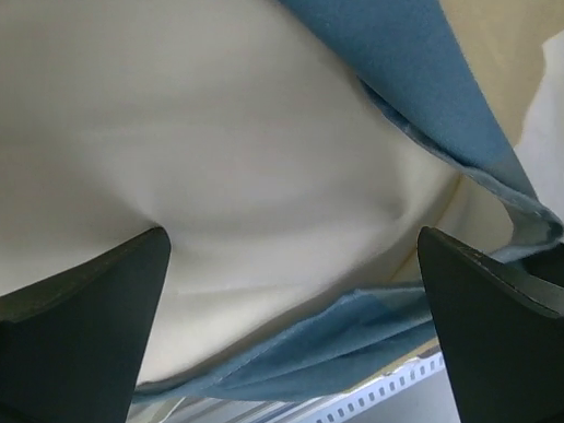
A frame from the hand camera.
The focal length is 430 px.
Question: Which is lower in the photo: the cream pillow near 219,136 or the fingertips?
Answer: the fingertips

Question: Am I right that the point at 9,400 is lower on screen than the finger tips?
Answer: yes

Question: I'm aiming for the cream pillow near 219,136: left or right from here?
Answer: left

